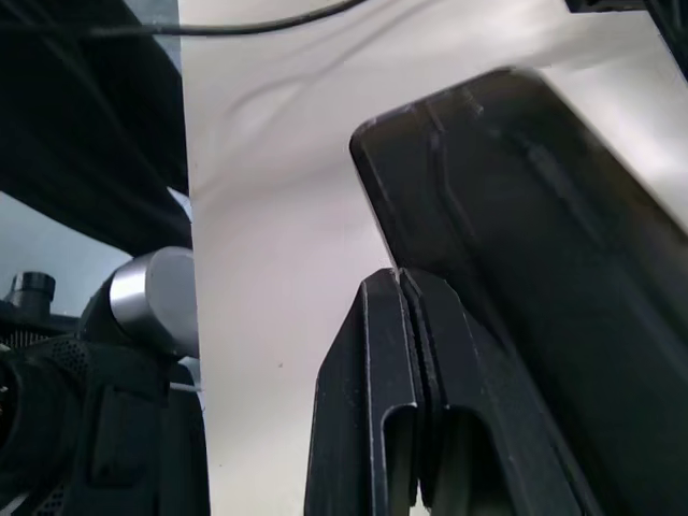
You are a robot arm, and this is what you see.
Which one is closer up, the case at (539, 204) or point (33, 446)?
the case at (539, 204)
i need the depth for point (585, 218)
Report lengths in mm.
101mm
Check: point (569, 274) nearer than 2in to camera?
no
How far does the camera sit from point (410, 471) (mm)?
62mm
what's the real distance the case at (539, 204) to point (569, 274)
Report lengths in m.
0.021m
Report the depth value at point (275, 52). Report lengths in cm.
24.7cm
